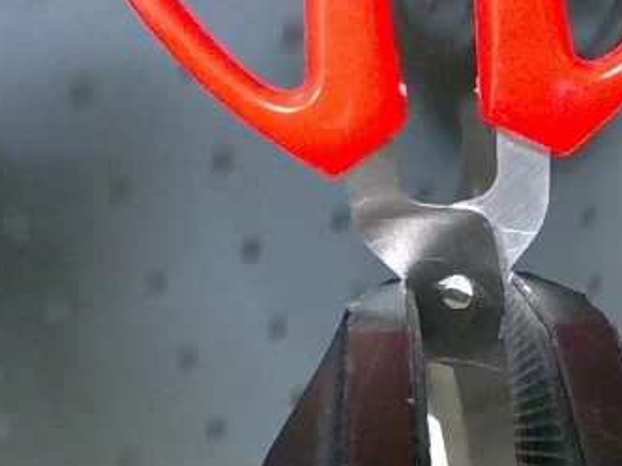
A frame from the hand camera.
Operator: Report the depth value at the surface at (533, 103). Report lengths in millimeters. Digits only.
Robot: 86
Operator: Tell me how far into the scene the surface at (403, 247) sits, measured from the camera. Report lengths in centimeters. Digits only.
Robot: 9.7
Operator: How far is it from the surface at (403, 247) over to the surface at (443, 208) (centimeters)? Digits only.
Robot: 0.8
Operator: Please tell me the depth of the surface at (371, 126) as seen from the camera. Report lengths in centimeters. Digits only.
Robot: 8.9
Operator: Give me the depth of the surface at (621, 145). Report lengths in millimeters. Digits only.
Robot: 223
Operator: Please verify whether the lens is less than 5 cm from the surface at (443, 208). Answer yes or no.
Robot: no
